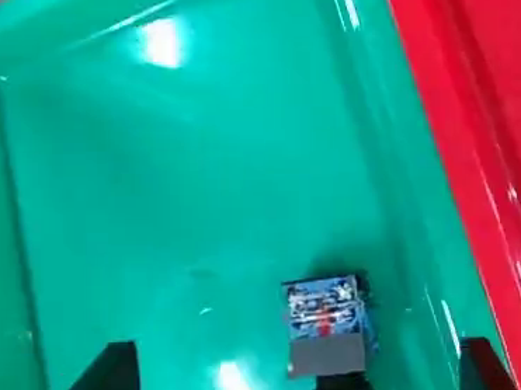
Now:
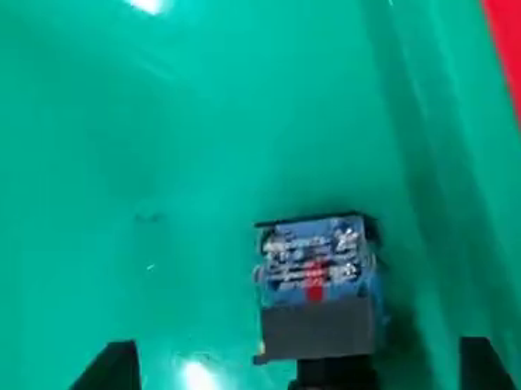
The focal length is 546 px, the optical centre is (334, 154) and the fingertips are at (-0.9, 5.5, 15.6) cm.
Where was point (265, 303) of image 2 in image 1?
[291, 338]
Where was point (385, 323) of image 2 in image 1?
[375, 347]
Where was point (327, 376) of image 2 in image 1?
[337, 386]
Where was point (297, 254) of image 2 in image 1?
[311, 304]
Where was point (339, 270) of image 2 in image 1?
[340, 313]
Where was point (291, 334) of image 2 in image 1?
[310, 359]
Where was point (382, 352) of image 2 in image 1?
[374, 368]
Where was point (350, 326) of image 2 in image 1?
[350, 352]
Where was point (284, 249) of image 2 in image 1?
[302, 300]
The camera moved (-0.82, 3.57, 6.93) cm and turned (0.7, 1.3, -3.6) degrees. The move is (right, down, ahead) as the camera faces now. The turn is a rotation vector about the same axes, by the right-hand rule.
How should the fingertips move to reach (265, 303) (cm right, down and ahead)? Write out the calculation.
Match in image 1: (291, 338)
Lens distortion: small
Without the rotation = (291, 338) rotated by (-0.7, -1.3, 3.6) degrees = (267, 342)
Disparity in y = 342 - 303 = 39 px
Pixels from centre = 342 - 154 = 188 px
Depth = (focal length * move down - pixels from centre * move ahead) / disparity = (546 * 3.57 - 188 * 6.93) / 39 = (1949.22 - 1302.84) / 39 = 646.38 / 39 = 16.6 cm
Right of the camera = (x - centre x) * depth / focal length = (265 - 334) * 16.6 / 546 = -2.1 cm
Down from the camera = (y - centre y) * depth / focal length = (303 - 154) * 16.6 / 546 = 4.5 cm
From the fingertips = (right, down, depth) - fingertips = (-2.1, 4.5, 16.6) - (-0.9, 5.5, 15.6) = (-1.2, -1.0, 1.0) cm
Between the fingers? maybe
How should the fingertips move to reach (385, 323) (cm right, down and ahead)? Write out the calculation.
Match in image 1: (375, 347)
Lens distortion: small
Without the rotation = (375, 347) rotated by (-0.7, -1.3, 3.6) degrees = (350, 356)
Disparity in x = 350 - 385 = -35 px
Pixels from centre = 350 - 334 = 16 px
Depth = (focal length * move right - pixels from centre * move ahead) / disparity = (546 * (-0.82) - 16 * 6.93) / (-35) = (-447.72 - 110.88) / (-35) = -558.6 / (-35) = 16.0 cm
Right of the camera = (x - centre x) * depth / focal length = (385 - 334) * 16.0 / 546 = 1.5 cm
Down from the camera = (y - centre y) * depth / focal length = (323 - 154) * 16.0 / 546 = 5.0 cm
From the fingertips = (right, down, depth) - fingertips = (1.5, 5.0, 16.0) - (-0.9, 5.5, 15.6) = (2.4, -0.5, 0.4) cm
Between the fingers? maybe
